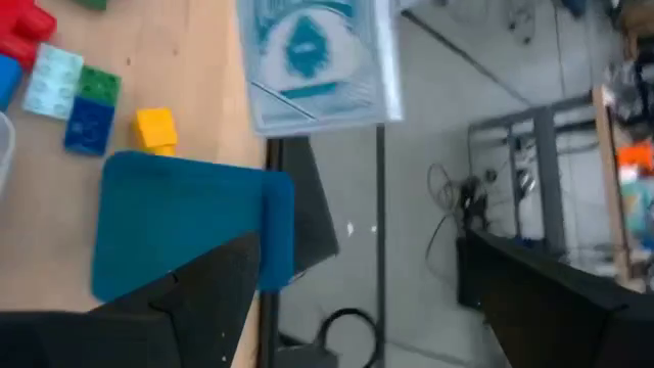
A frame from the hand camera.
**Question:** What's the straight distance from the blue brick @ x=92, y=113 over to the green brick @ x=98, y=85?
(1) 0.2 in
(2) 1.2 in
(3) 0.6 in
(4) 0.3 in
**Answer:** 2

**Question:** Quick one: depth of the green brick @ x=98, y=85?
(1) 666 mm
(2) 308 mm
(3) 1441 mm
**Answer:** 2

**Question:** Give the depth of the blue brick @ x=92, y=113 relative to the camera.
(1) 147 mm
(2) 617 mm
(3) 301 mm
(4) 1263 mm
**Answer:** 3

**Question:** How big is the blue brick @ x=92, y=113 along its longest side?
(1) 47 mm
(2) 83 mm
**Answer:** 1

